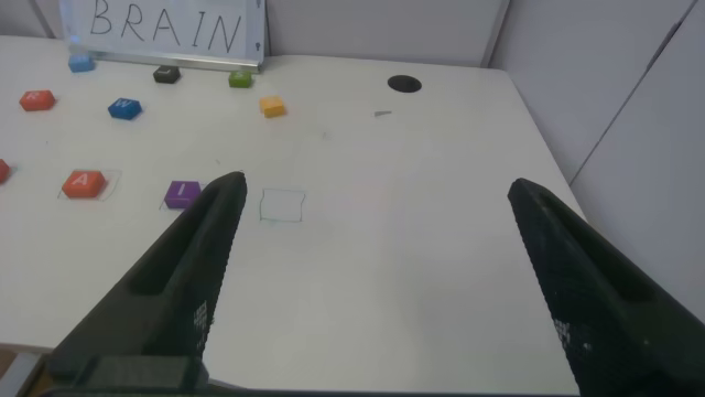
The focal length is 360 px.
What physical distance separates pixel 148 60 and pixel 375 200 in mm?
485

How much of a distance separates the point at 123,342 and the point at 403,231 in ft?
1.13

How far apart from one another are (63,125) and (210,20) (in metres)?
0.28

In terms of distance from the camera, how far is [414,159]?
48.0 cm

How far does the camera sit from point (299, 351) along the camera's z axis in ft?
0.98

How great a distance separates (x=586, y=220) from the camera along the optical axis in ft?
1.40

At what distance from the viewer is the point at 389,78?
2.051 ft

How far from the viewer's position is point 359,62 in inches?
26.00

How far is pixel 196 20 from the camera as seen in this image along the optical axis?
0.59 m

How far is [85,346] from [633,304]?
0.11m

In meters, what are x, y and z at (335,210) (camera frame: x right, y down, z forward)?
(-0.017, 0.009, 0.411)

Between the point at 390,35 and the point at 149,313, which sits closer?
the point at 149,313

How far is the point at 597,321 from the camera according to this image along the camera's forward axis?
0.08 meters

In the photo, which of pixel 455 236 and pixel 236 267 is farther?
pixel 455 236

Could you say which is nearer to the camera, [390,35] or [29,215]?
[29,215]

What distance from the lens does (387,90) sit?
599 mm

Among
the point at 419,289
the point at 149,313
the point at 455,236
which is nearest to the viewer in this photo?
the point at 149,313

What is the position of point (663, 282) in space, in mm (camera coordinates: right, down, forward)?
(312, 80, 351)

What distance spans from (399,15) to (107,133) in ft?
1.62

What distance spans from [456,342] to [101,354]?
0.979 feet

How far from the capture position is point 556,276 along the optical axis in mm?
98

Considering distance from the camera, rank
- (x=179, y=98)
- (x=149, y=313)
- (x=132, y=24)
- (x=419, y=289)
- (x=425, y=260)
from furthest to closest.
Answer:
(x=132, y=24) → (x=179, y=98) → (x=425, y=260) → (x=419, y=289) → (x=149, y=313)

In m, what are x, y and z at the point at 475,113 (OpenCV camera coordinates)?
(0.199, -0.142, 0.568)
